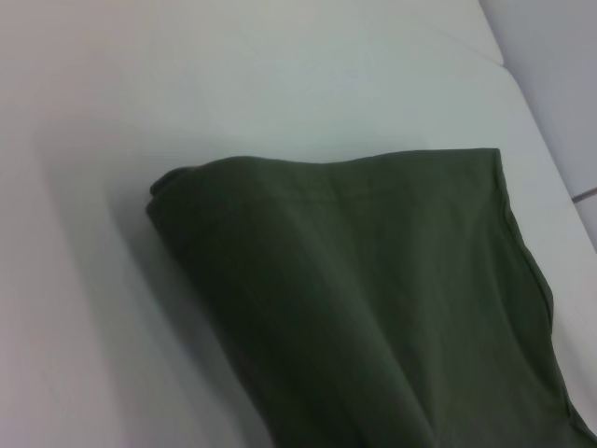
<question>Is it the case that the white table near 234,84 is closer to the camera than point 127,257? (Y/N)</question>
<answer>N</answer>
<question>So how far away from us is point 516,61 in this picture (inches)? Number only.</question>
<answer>27.7</answer>
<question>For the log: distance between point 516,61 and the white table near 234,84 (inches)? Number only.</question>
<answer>21.4</answer>
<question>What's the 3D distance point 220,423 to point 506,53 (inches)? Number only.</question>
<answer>25.9</answer>
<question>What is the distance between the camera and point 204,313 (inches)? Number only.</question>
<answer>8.0</answer>
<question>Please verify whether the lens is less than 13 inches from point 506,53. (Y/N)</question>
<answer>N</answer>
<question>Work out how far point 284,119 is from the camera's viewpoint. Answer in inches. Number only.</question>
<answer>11.5</answer>
